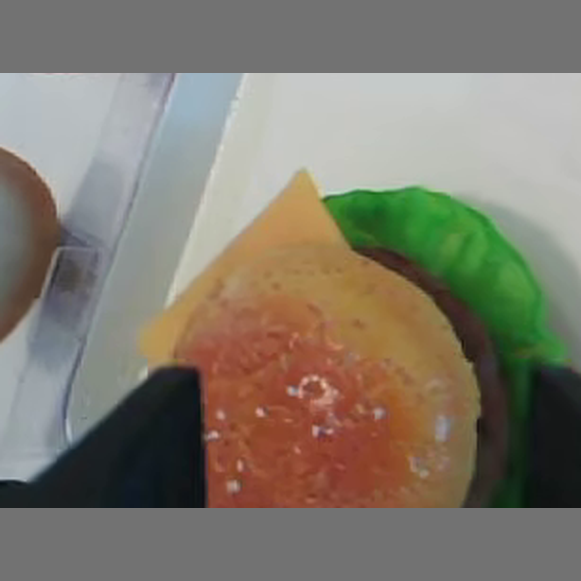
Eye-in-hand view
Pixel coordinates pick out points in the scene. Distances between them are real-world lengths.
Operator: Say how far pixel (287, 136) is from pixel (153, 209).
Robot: Approximately 5.6 cm.
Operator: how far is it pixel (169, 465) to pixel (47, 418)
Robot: Approximately 31.6 cm.
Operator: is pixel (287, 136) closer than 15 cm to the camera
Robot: No.
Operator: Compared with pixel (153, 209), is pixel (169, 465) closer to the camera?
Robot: Yes.
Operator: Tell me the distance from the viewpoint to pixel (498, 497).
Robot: Approximately 23.7 cm.
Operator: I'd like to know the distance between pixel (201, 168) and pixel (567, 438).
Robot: Approximately 25.9 cm.
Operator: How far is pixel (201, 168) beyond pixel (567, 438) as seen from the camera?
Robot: Approximately 24.4 cm.
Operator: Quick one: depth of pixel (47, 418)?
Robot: Approximately 40.6 cm.
